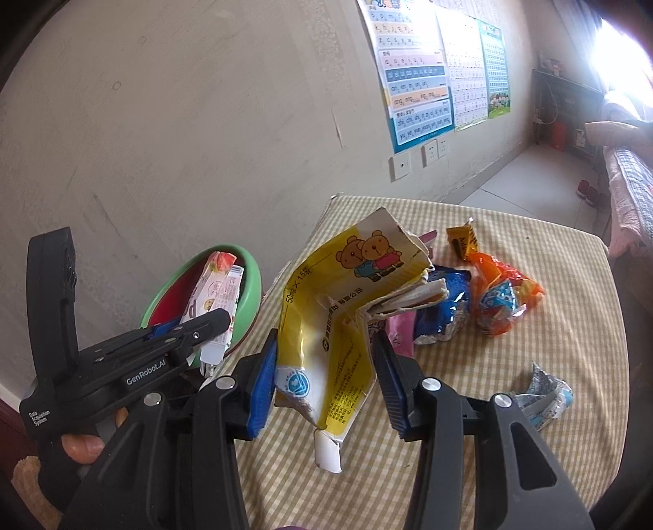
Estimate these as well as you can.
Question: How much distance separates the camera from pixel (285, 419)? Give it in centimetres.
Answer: 23.6 centimeters

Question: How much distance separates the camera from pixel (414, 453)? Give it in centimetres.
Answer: 18.0 centimeters

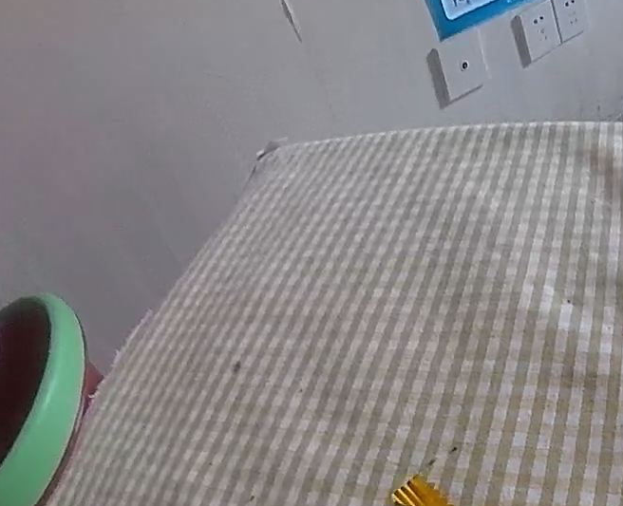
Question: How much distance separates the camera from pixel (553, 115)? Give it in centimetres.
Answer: 94.7 centimeters

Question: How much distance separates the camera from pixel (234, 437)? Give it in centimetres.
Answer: 28.1 centimeters

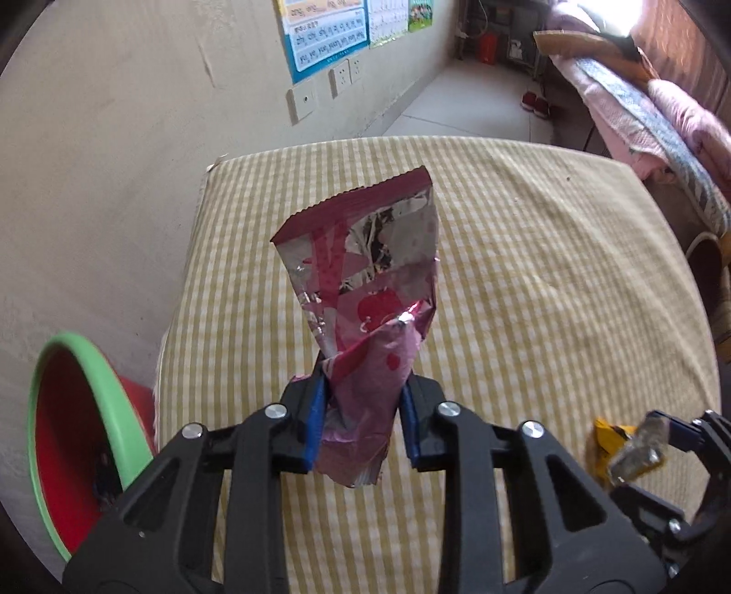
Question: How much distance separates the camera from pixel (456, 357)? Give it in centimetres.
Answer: 15.2 centimeters

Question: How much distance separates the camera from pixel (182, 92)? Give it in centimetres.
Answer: 28.1 centimeters

